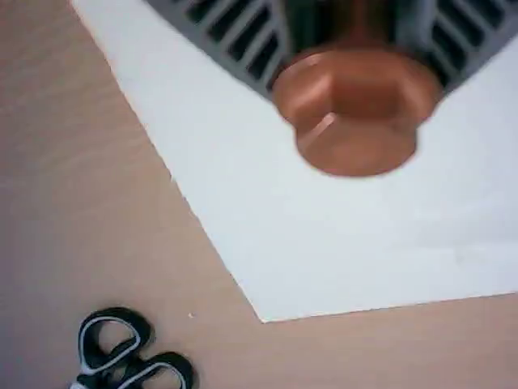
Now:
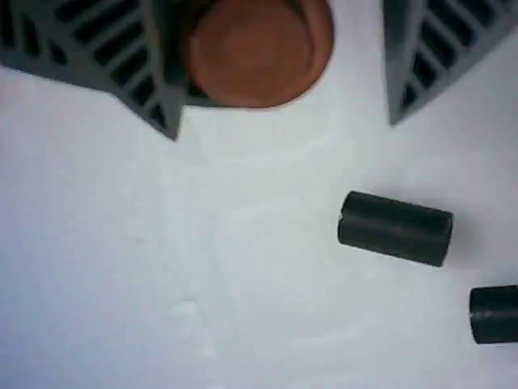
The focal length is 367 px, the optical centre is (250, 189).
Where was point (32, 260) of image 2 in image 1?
out of view
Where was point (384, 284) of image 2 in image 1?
out of view
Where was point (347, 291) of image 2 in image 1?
out of view
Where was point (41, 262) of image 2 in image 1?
out of view
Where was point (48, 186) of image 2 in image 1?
out of view
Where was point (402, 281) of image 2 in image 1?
out of view
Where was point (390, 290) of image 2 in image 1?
out of view
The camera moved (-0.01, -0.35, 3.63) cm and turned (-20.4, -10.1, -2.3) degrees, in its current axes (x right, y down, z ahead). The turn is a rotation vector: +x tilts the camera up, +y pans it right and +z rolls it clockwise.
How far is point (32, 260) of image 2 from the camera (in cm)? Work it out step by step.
In image 1: out of view, so can't triangulate
Estimated depth ≈ 21.3 cm
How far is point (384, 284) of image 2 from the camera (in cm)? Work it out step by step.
In image 1: out of view, so can't triangulate
Estimated depth ≈ 27.0 cm
